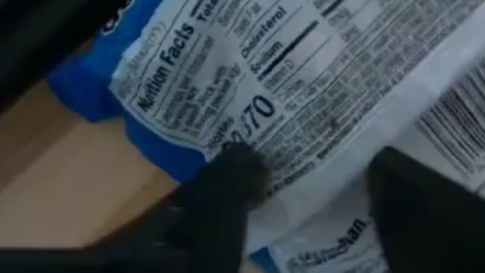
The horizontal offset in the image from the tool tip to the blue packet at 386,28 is 1 centimetre right.
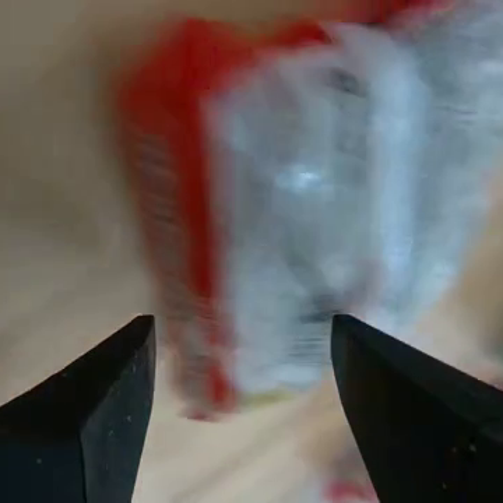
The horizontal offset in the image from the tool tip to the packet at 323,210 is 2 centimetres right.
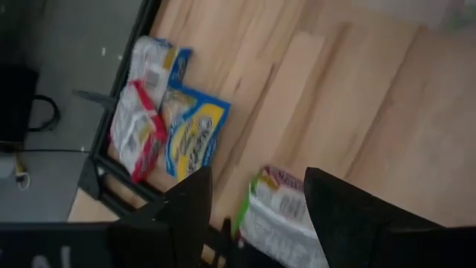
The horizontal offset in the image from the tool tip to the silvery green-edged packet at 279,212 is 3 centimetres right.
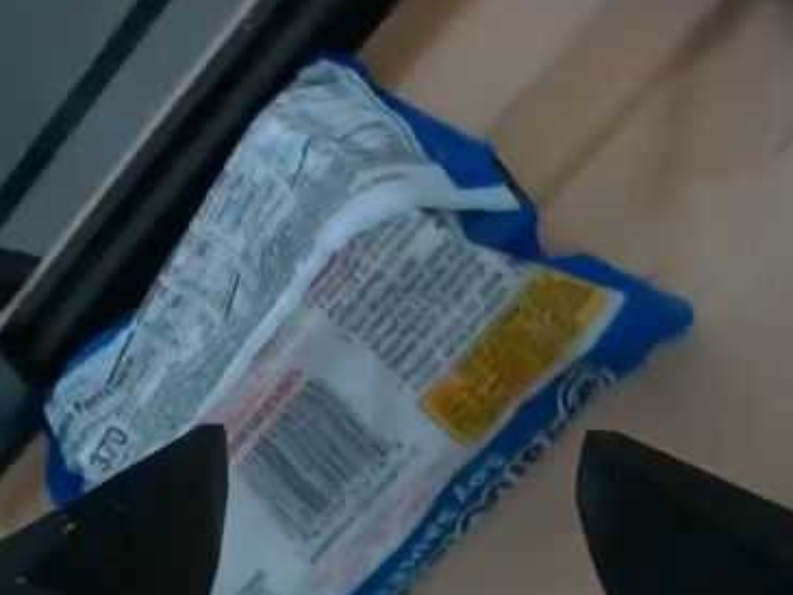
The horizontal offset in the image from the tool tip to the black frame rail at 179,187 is 5 centimetres left.
